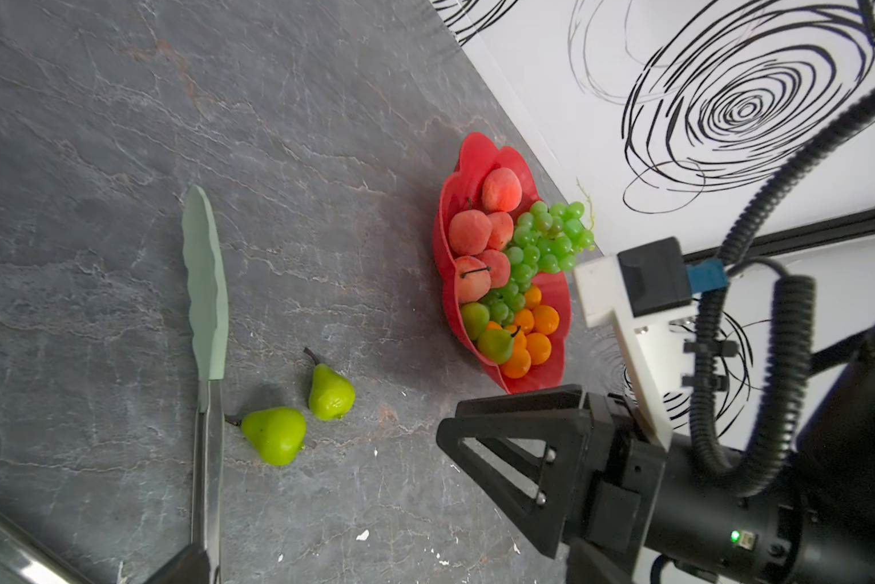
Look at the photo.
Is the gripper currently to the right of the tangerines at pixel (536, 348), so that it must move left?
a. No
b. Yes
a
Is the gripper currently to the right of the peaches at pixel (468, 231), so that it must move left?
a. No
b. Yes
a
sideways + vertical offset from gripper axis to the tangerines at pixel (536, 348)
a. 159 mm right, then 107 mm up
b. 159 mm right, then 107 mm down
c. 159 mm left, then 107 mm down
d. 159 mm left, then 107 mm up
b
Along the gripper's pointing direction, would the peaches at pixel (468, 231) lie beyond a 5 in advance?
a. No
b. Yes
b
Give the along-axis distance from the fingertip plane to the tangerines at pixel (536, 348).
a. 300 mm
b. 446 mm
a
